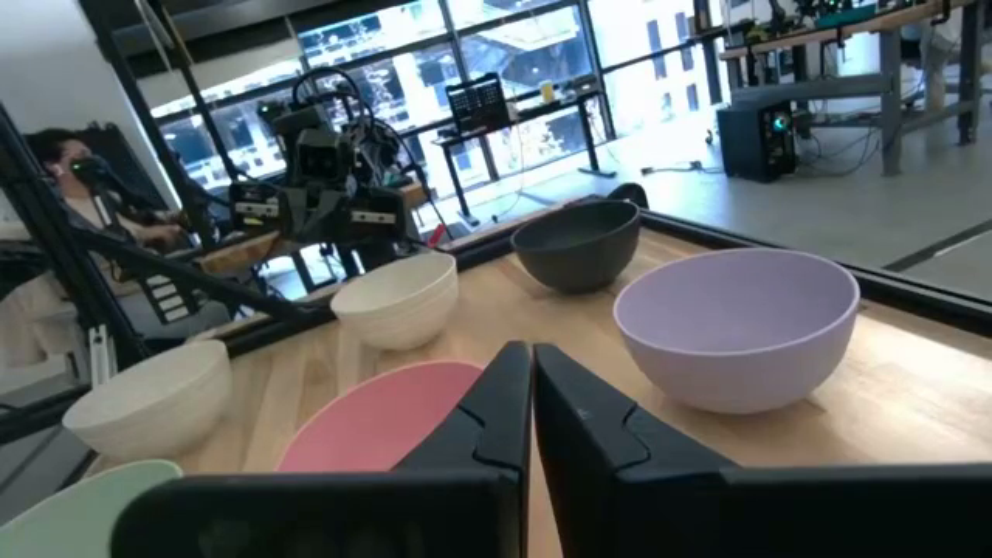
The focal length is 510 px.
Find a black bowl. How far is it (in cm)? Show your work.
Position in the image: (566, 248)
Edge pixels: (522, 264), (638, 235)
Span in the image = sqrt((638 - 522)^2 + (264 - 235)^2) = 120 px
Physical span ≈ 13.1 cm
Distance = focal length * physical span / span in the image = 510 * 13.1 / 120 = 55.7 cm
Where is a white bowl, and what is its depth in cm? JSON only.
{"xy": [149, 413], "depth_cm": 46.0}
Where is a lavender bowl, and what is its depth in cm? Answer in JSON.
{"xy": [735, 318], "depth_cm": 40.6}
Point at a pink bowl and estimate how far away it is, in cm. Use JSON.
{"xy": [369, 427], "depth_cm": 38.2}
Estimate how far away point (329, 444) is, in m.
0.36
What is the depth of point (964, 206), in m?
2.27
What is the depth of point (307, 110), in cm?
58.9
